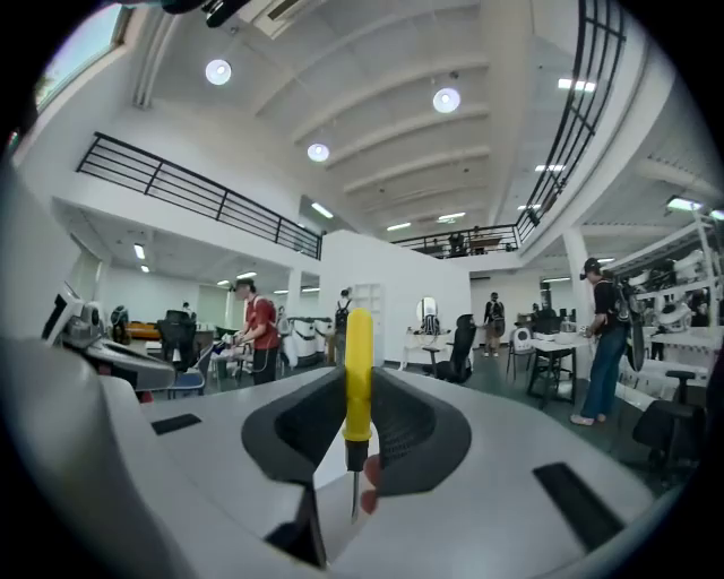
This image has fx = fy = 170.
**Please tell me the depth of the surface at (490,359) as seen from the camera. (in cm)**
approximately 309.5 cm

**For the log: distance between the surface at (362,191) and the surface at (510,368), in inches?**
approximately 255.2 in

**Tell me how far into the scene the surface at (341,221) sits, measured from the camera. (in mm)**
approximately 6003 mm

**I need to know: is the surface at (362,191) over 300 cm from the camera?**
yes

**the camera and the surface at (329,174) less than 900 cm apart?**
yes

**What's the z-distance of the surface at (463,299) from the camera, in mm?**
approximately 2919 mm

